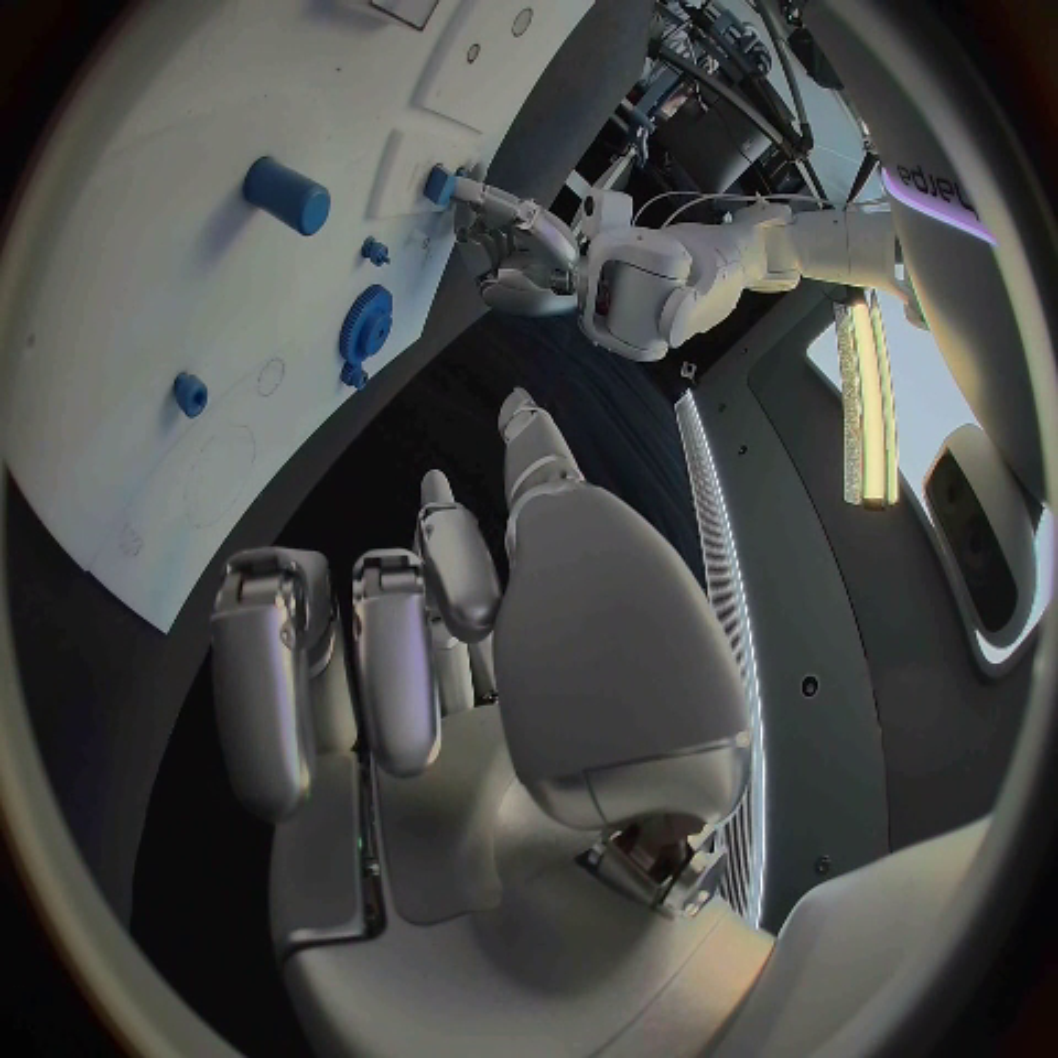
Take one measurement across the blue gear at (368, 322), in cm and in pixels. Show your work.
Physical size ≈ 8.1 cm
Edges: (342, 381), (384, 286)
Size in pixels = √((384 - 342)² + (381 - 286)²) = 104 px
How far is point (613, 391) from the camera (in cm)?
177.1
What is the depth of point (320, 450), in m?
0.296
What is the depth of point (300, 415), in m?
0.207
